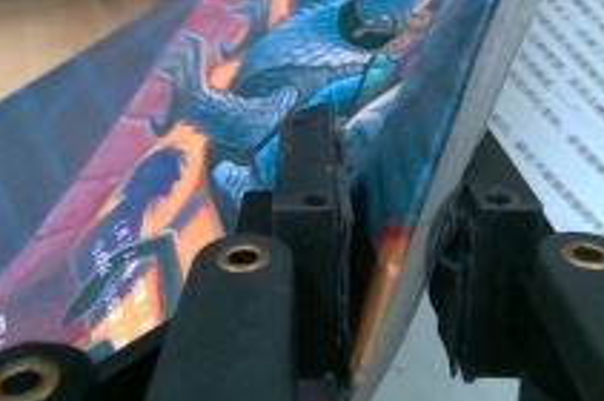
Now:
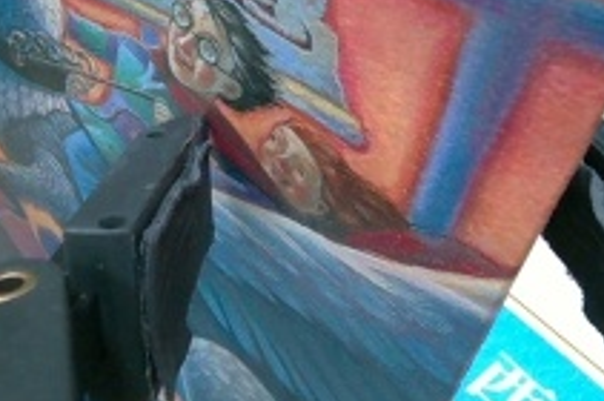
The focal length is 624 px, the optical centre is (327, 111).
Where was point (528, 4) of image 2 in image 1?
moved
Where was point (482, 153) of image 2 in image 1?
moved
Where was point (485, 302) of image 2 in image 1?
moved
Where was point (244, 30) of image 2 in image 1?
moved
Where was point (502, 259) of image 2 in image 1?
moved
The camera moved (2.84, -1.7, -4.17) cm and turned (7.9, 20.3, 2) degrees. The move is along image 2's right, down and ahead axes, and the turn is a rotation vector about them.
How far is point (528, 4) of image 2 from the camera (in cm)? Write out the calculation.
In image 1: it moved, so can't triangulate
Estimated depth ≈ 5.9 cm
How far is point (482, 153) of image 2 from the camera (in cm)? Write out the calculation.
In image 1: it moved, so can't triangulate
Estimated depth ≈ 6.9 cm
